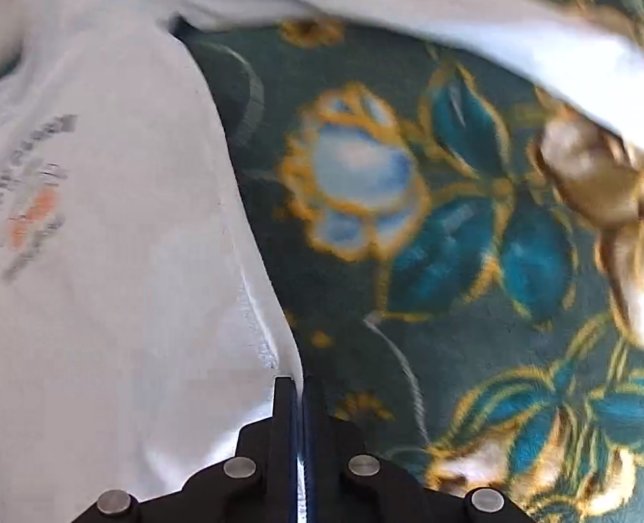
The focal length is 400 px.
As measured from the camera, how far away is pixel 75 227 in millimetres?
199

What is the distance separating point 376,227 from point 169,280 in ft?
0.308

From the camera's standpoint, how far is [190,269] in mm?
167

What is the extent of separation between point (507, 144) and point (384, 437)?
0.137 meters

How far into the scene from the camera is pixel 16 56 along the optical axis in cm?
28.2

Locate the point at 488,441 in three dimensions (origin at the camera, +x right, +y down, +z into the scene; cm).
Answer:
(6.9, 7.1, 14.1)

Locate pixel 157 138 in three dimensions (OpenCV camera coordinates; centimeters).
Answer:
(-8.5, -6.6, 19.0)

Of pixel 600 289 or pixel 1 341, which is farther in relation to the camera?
pixel 1 341

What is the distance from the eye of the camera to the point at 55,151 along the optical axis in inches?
8.53

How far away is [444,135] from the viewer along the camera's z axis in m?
0.167

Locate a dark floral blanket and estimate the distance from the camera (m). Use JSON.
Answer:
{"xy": [489, 242], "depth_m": 0.155}

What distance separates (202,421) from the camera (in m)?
0.149

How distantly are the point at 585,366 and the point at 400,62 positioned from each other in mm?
162

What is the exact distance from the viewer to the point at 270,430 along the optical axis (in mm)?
93

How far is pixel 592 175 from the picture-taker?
147mm

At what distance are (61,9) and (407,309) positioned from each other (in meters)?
0.360

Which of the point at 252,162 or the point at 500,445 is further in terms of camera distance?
the point at 252,162

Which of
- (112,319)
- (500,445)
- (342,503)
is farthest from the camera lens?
(112,319)
